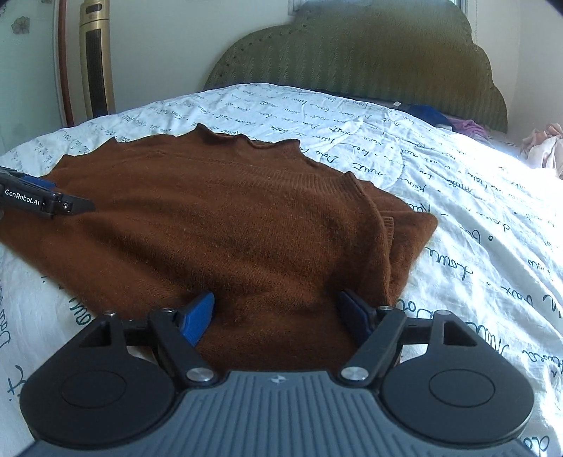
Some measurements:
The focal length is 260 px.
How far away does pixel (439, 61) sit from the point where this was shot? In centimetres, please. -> 104.1 cm.
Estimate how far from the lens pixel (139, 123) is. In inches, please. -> 17.3 in.
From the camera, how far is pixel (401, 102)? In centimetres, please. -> 119.4 cm.
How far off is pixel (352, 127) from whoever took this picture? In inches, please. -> 18.0 in.
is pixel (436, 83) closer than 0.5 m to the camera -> Nope.
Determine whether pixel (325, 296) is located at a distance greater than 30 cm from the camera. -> Nope.
